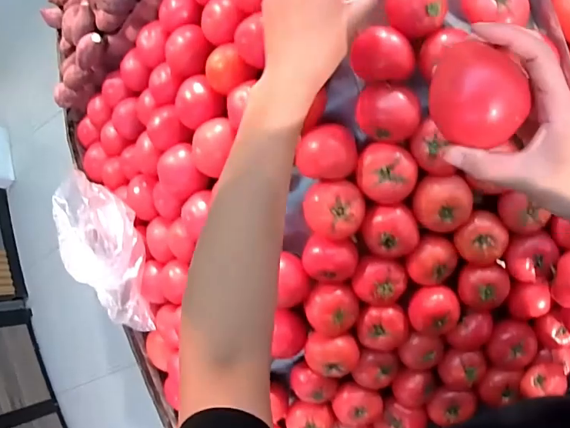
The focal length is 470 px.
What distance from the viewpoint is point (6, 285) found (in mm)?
1817

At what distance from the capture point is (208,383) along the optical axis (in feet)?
1.174

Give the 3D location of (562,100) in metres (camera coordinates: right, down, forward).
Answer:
(0.175, -0.075, 0.260)

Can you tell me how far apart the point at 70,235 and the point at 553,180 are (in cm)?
69.6

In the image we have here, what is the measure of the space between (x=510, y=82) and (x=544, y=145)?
4.7 cm

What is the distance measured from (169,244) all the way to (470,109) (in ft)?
1.643

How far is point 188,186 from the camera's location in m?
0.606

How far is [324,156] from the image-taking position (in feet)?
1.601

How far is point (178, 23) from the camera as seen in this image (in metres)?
0.607

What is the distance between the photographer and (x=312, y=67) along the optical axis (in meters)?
0.377

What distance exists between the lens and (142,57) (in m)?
0.656

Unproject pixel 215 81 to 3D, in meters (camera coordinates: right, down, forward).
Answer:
(-0.088, -0.157, 0.553)

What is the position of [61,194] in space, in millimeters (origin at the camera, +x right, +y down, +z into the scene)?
(-386, -32, 744)

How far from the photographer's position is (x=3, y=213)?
75.97 inches

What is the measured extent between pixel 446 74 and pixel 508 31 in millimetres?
49

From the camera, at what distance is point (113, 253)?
633mm
